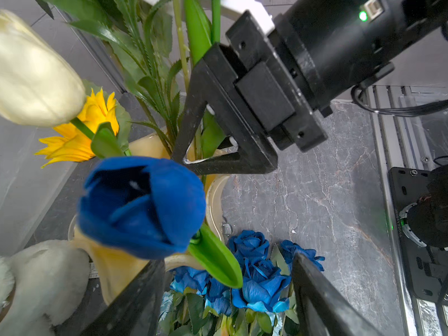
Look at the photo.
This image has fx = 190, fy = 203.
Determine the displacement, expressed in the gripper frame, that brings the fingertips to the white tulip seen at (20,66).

The hand-frame displacement from the fingertips to the white tulip seen at (20,66) is 3.3 inches left, 3.4 inches up and 0.8 inches forward.

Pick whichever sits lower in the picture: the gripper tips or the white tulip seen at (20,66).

The gripper tips are lower in the picture.

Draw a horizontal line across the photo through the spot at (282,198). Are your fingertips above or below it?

In the photo, the fingertips are below the spot at (282,198).

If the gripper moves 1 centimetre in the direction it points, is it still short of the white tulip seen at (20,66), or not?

yes

